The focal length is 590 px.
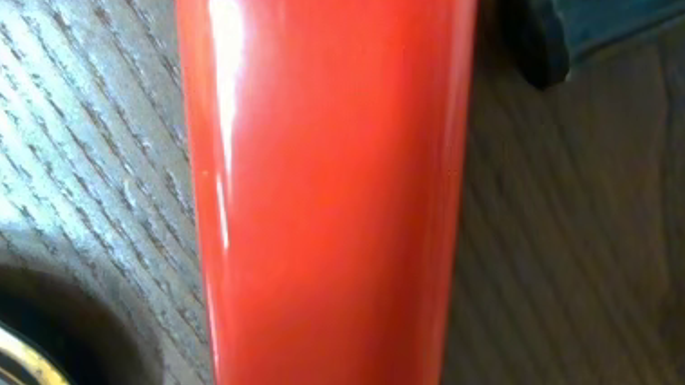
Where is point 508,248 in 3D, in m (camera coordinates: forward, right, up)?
(0.090, 0.025, -0.009)

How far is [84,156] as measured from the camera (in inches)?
3.10

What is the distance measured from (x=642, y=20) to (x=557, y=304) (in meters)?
0.045

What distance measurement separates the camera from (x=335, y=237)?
0.170 feet

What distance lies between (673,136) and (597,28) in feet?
0.092

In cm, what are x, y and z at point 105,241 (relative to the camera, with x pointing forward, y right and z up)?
(8.3, -3.4, -0.7)

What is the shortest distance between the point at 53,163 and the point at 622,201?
8.2cm

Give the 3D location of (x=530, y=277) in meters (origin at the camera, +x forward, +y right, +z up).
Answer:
(0.092, 0.029, -0.013)

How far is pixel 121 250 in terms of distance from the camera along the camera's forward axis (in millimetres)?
84

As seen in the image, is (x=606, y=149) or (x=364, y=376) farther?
(x=606, y=149)

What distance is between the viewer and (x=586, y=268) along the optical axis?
0.304 ft

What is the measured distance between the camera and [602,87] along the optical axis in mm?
84

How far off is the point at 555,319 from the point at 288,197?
0.204 ft

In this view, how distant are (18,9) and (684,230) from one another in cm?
10.0

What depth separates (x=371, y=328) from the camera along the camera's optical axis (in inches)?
2.14

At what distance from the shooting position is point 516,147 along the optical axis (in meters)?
0.085

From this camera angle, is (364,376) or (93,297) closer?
(364,376)

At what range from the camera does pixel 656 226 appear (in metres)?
0.092

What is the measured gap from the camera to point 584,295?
0.309ft

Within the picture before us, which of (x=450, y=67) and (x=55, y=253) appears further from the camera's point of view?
(x=55, y=253)

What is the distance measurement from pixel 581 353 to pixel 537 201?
2.9 centimetres
